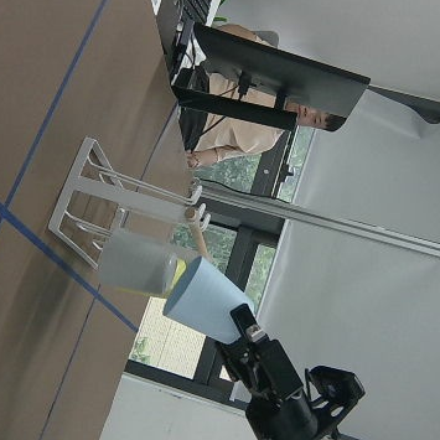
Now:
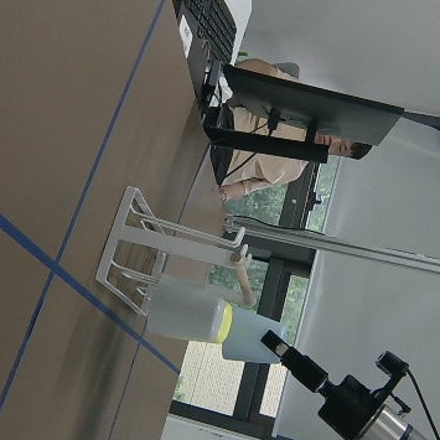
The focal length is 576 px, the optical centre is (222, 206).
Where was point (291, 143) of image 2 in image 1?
[260, 108]
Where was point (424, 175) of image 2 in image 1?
[395, 153]
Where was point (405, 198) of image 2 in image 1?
[375, 175]
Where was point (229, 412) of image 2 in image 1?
[190, 375]
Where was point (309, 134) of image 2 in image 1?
[278, 101]
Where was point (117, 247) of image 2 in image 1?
[71, 197]
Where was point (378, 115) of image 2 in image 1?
[347, 85]
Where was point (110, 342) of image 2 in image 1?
[63, 294]
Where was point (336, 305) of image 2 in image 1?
[300, 276]
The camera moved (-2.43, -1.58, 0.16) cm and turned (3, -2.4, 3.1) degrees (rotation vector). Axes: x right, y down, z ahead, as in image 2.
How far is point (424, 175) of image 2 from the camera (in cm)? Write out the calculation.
Same point in image 1: (395, 153)
Lens distortion: small
With the camera's turn undone = (395, 153) rotated by (-3, 2.4, -3.1) degrees = (419, 173)
Disparity in x = 419 - 424 = -5 px, too small to triangulate
Depth ≈ 294.7 cm
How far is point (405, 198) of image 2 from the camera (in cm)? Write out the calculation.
Same point in image 1: (375, 175)
Lens distortion: small
With the camera's turn undone = (375, 175) rotated by (-3, 2.4, -3.1) degrees = (400, 196)
Disparity in x = 400 - 405 = -5 px, too small to triangulate
Depth ≈ 292.1 cm
